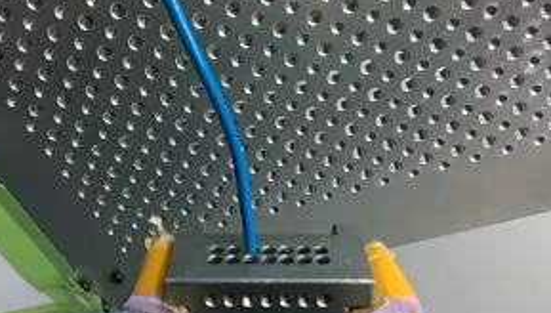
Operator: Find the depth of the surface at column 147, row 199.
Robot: Around 40.2 centimetres.
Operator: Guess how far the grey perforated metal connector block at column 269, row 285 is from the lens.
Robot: Around 12.0 centimetres.
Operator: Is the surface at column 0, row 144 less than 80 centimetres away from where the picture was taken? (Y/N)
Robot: Y.
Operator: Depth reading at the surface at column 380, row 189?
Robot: Around 39.8 centimetres.
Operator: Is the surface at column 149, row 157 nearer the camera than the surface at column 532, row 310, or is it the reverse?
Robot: The surface at column 149, row 157.
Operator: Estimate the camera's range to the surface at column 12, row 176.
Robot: Around 38.5 centimetres.
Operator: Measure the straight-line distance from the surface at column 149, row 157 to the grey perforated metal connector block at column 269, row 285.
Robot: Around 27.1 centimetres.
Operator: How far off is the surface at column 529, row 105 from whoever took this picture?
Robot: Around 35.7 centimetres.
